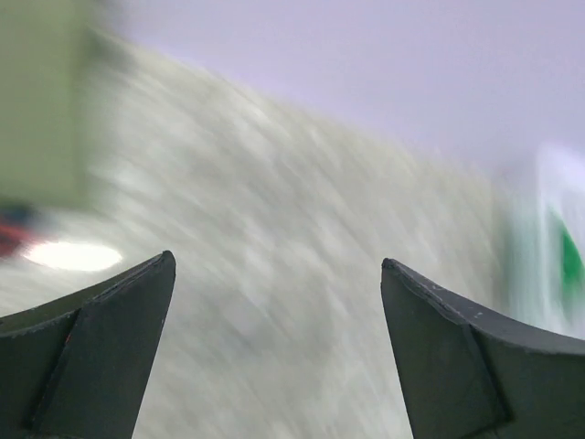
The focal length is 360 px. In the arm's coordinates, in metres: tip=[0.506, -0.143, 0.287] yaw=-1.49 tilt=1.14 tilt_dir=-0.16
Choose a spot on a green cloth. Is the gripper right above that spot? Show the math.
Green cloth: at (43, 32)
Where the gripper would land: (169, 280)
Gap right in the picture ~ -0.135 m
Gap up in the picture ~ 0.211 m
Picture right, in the arm's axes = (cos(yaw), sin(yaw)) = (cos(-1.49), sin(-1.49)) = (0.081, -0.997)
Picture up, in the arm's axes = (-sin(yaw), cos(yaw)) = (0.997, 0.081)
Move = gap right * picture right + gap up * picture up = -0.135 * (0.081, -0.997) + 0.211 * (0.997, 0.081) = (0.199, 0.152) m
Target = tip + move = (0.506, -0.143) + (0.199, 0.152) = (0.705, 0.009) m
Distance to move = sqrt(0.199**2 + 0.152**2) = 0.250 m
Lined up (within 0.02 m)? 0.250 >= 0.02, so no
